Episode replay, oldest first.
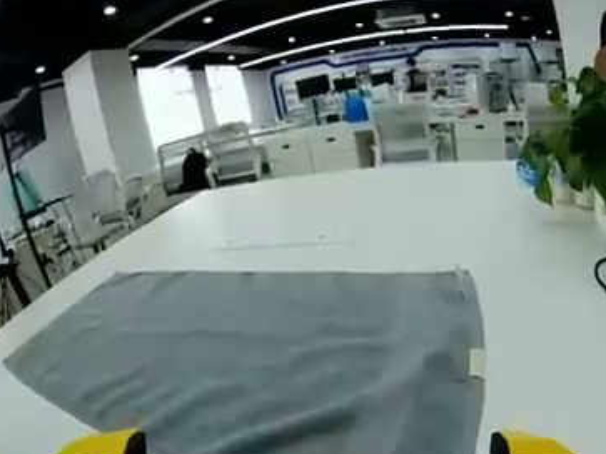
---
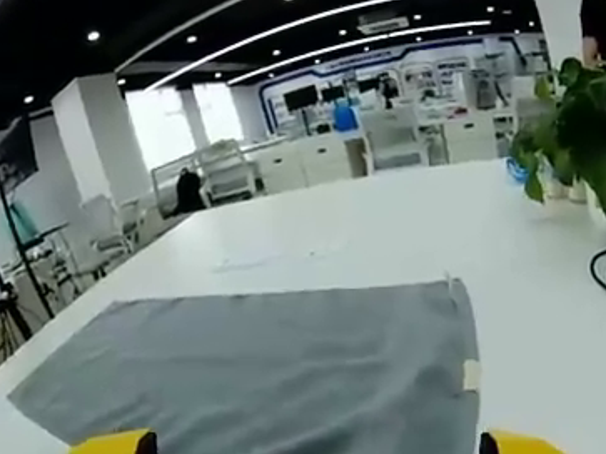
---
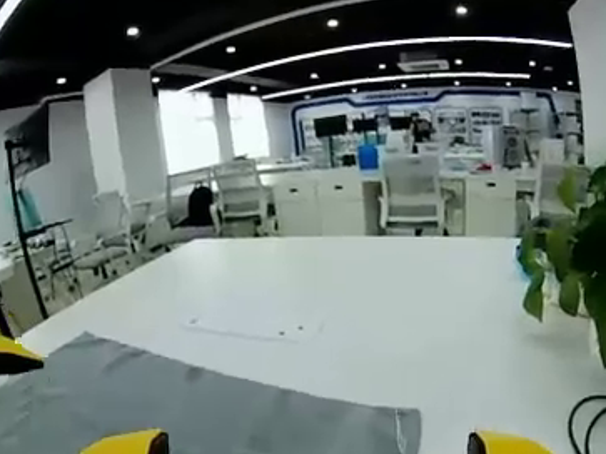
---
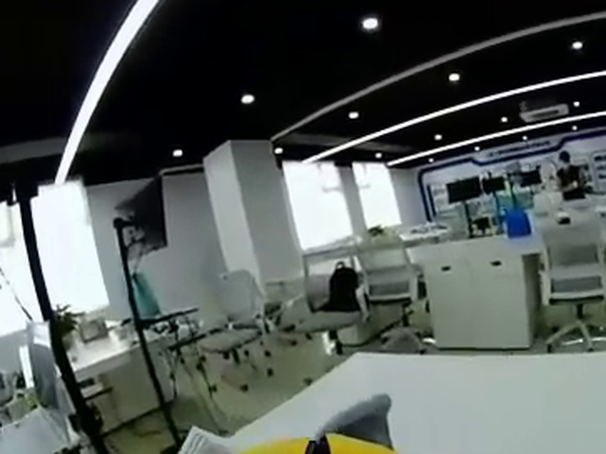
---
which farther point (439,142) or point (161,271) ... point (439,142)
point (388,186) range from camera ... 5.79 m
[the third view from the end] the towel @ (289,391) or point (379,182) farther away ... point (379,182)
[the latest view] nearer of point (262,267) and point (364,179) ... point (262,267)
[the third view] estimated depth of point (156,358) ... 0.55 m
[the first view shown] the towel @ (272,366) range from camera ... 0.34 m
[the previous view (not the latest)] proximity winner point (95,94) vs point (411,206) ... point (411,206)
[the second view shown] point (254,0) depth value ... 4.09 m
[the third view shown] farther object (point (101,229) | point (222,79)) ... point (222,79)
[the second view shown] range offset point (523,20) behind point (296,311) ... 4.70 m
